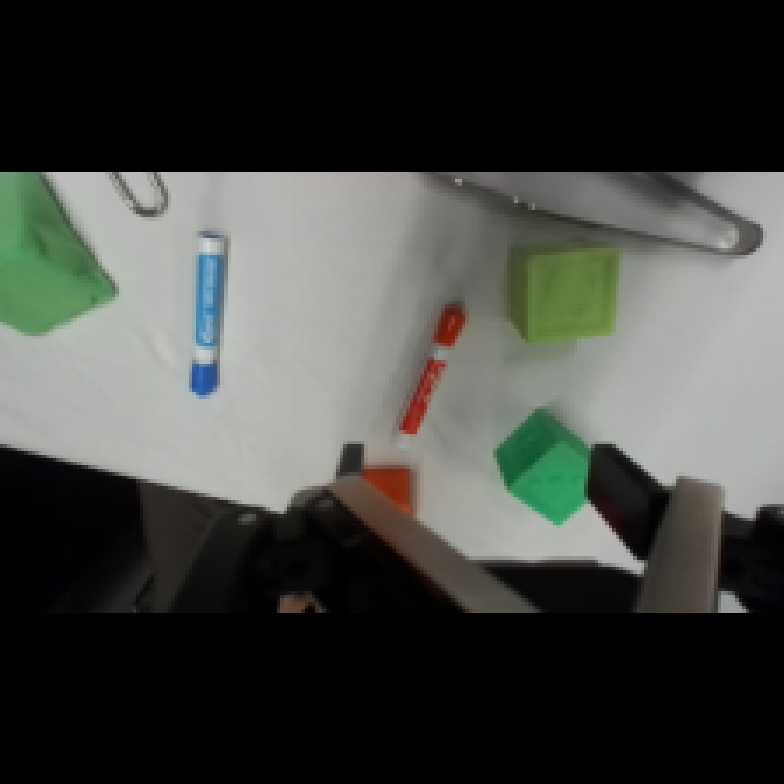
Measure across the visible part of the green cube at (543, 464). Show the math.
True span ~ 7.2 cm
Opposite edges: (514, 435), (583, 504)
Span in pixels = sqrt((583 - 514)**2 + (504 - 435)**2) = 98 px
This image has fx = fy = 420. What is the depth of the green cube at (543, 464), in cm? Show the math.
Depth = focal length * true span / span in pixels = 420 * 7.2 / 98 = 30.9 cm
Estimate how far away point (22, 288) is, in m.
0.28
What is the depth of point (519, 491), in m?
0.32
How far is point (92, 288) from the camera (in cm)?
29.7
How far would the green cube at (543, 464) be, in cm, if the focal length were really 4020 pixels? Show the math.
Depth = focal length * true span / span in pixels = 4020 * 7.2 / 98 = 295.3 cm
